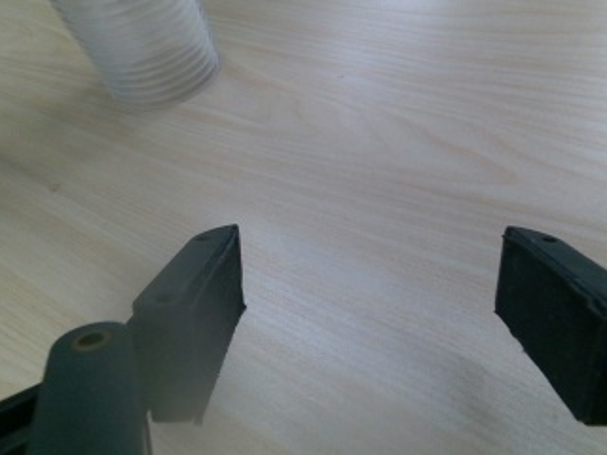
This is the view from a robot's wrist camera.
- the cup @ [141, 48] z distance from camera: 8.5 inches
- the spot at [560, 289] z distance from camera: 2.9 inches
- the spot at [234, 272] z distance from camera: 3.8 inches
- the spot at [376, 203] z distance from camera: 6.8 inches
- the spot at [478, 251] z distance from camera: 5.9 inches
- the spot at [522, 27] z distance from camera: 8.9 inches
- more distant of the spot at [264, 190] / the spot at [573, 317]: the spot at [264, 190]
